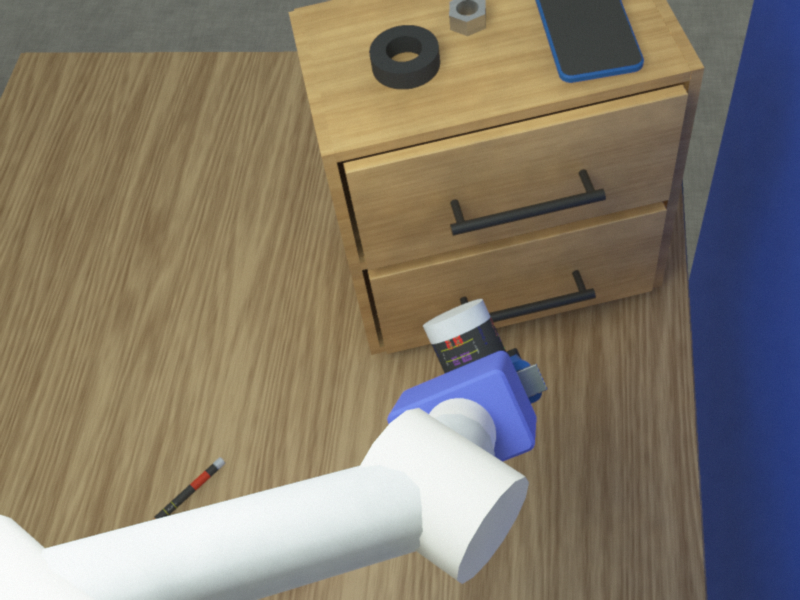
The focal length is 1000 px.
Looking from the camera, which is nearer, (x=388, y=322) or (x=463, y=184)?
(x=463, y=184)

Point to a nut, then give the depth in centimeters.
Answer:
[469,21], 88.8 centimeters

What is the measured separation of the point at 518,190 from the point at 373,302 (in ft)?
0.919

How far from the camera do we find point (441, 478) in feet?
1.616

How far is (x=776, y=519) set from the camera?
1.042 m

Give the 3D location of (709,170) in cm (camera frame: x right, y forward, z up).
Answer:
(61.7, 200.1, 25.8)

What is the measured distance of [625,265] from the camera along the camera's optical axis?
1.048 m

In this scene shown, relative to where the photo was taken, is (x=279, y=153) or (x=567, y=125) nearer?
(x=567, y=125)

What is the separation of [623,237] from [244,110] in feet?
1.896

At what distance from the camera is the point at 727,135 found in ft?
4.637

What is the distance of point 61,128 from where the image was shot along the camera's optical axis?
4.454 feet

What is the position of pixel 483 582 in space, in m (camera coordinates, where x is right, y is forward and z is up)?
(0.079, 0.954, -0.268)

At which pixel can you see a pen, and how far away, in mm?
[190,489], 1030 mm

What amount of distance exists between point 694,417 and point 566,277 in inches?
7.59

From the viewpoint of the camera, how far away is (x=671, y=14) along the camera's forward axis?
2.917 feet

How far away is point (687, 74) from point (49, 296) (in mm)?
771

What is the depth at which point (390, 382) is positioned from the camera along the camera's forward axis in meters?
1.085

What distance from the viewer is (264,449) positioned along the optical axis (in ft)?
3.466
